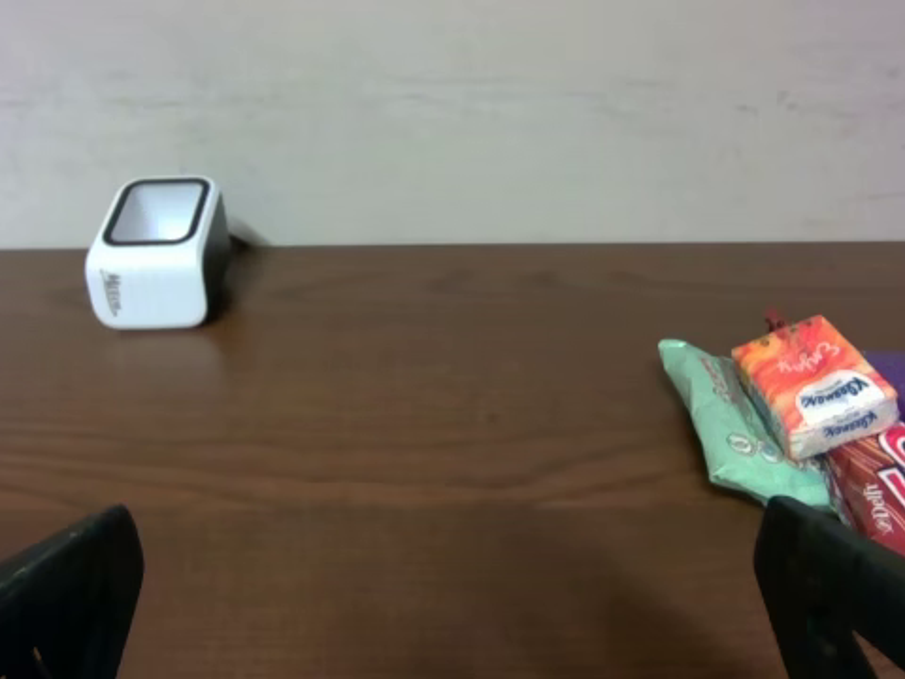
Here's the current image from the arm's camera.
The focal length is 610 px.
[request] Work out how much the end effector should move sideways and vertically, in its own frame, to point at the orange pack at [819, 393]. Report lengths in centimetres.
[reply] 19.2 centimetres right, 8.4 centimetres down.
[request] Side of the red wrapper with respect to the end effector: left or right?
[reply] Right.
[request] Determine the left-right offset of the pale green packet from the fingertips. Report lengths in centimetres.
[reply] 15.7 centimetres right.
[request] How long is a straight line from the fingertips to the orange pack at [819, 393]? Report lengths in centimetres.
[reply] About 28.9 centimetres.
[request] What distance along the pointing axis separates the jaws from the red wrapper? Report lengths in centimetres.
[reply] About 15.2 centimetres.
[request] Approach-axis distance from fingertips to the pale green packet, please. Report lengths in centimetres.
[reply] About 18.6 centimetres.
